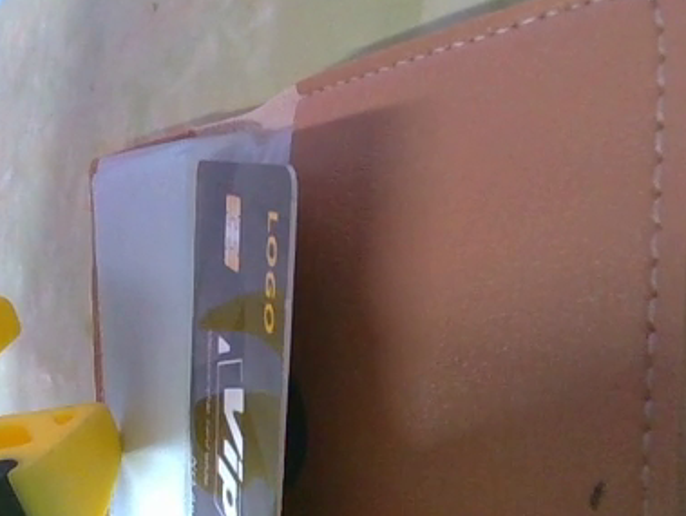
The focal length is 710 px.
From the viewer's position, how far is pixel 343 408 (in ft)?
0.343

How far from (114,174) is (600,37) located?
0.383 ft

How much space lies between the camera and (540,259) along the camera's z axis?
7.9 cm

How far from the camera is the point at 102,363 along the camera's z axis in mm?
176

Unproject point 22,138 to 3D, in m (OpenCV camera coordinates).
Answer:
(-0.143, -0.054, 0.303)

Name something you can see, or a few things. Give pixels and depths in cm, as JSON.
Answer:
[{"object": "dark card", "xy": [241, 344], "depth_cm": 10.7}, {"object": "card holder", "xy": [509, 326], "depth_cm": 8.2}]

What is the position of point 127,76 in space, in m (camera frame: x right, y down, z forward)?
(-0.061, -0.052, 0.197)

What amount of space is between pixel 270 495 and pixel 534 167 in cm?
5.5

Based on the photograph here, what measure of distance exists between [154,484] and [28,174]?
0.634ft

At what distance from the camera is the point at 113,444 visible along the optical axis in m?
0.159

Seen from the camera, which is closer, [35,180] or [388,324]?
[388,324]

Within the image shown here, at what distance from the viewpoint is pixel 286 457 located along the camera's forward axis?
0.365 feet

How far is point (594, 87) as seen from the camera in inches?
2.99

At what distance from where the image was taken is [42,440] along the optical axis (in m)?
0.138

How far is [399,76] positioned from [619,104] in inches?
1.34

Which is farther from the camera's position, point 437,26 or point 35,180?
point 35,180

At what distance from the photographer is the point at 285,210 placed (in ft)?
0.319

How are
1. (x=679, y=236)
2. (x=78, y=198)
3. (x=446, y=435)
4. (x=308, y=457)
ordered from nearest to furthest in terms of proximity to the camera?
(x=679, y=236) < (x=446, y=435) < (x=308, y=457) < (x=78, y=198)
